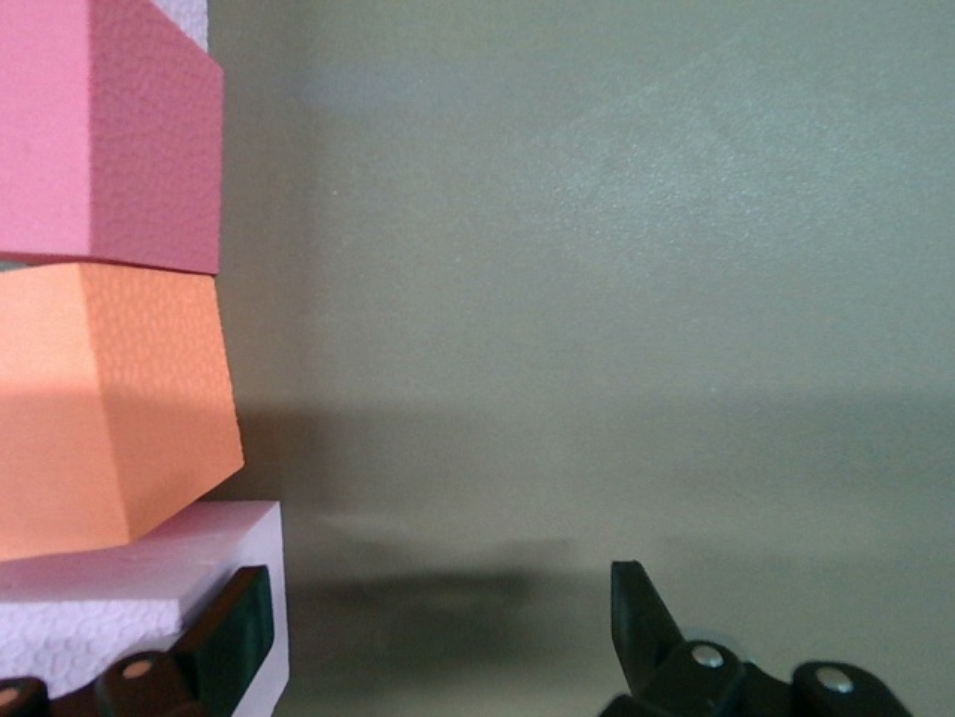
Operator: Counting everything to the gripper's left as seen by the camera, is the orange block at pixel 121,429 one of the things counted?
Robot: yes
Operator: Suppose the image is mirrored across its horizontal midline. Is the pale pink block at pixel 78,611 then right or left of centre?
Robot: left
